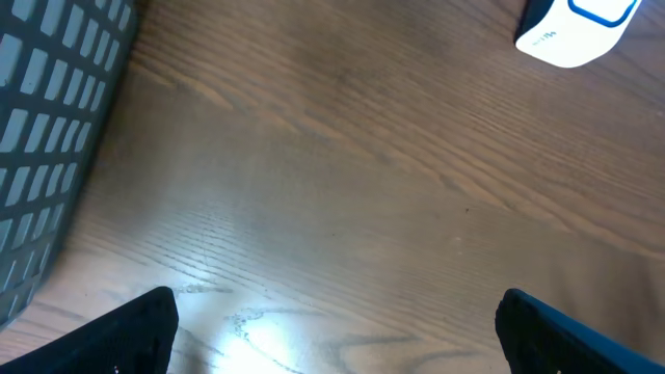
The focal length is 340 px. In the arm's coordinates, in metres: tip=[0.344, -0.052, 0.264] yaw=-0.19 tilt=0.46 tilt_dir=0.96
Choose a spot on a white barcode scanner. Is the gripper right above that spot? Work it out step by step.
White barcode scanner: pixel (572, 29)
Going straight down, the gripper lands at: (283, 208)
Gap right in the image ~ 0.298 m
Gap up in the image ~ 0.192 m
Image right, in the arm's axes = (cos(yaw), sin(yaw)) = (cos(-0.19), sin(-0.19)) = (0.982, -0.189)
Image up, in the arm's axes = (-sin(yaw), cos(yaw)) = (0.189, 0.982)
Move = gap right * image right + gap up * image up = 0.298 * (0.982, -0.189) + 0.192 * (0.189, 0.982) = (0.329, 0.132) m
Target = tip + move = (0.344, -0.052) + (0.329, 0.132) = (0.673, 0.080) m
Distance to move = sqrt(0.329**2 + 0.132**2) = 0.354 m
Lined up (within 0.02 m)? 0.354 >= 0.02, so no
